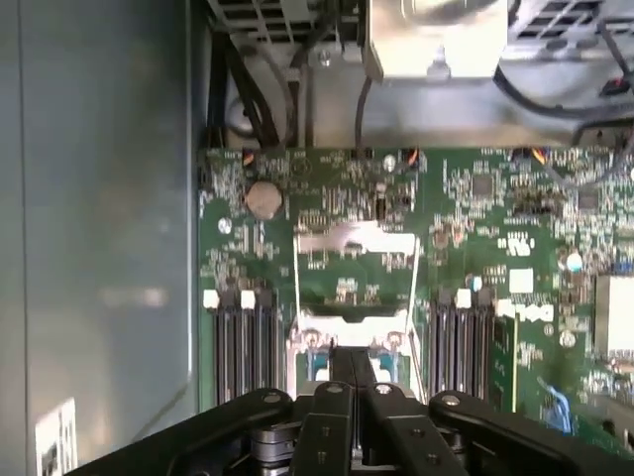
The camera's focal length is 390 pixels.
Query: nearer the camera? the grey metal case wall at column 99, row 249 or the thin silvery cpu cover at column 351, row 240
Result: The grey metal case wall.
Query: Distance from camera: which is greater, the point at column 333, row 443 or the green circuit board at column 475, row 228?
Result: The green circuit board at column 475, row 228.
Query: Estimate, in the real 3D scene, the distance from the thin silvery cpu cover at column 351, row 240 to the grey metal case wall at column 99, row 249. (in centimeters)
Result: 12.6cm.
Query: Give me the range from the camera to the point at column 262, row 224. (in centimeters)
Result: 22.5cm.
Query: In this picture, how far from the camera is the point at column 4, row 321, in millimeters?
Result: 93mm.
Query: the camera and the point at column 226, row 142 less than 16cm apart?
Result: No.
